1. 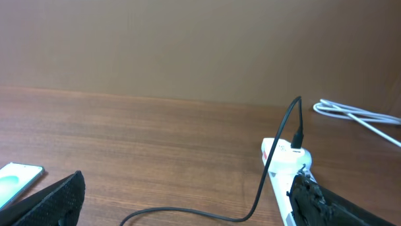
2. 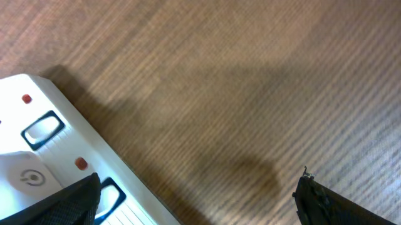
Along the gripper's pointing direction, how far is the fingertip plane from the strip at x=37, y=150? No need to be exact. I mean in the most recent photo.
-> 19 millimeters
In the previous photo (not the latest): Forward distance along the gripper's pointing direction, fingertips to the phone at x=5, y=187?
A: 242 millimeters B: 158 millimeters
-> B
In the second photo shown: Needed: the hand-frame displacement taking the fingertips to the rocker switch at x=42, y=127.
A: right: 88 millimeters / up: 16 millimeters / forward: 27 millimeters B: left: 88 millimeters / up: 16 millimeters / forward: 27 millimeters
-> B
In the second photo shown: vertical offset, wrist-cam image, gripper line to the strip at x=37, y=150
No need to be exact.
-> Up: 6 millimeters
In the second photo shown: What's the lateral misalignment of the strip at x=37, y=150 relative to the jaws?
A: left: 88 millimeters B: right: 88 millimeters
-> A
